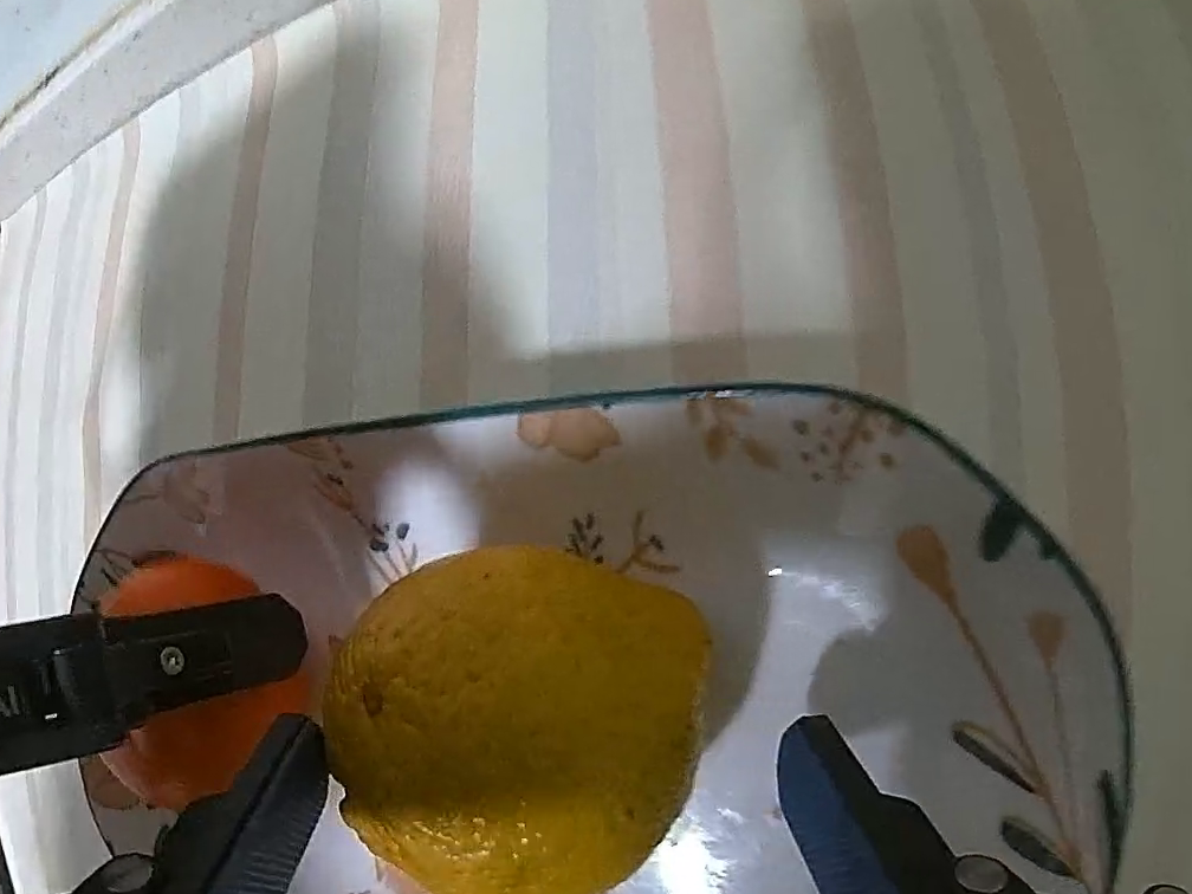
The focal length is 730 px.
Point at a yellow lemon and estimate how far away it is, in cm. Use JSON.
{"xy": [511, 703], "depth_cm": 10.3}
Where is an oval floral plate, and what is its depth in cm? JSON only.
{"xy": [866, 580], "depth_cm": 12.2}
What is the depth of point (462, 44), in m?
0.171
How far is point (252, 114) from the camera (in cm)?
20.4
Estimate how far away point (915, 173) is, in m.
0.126
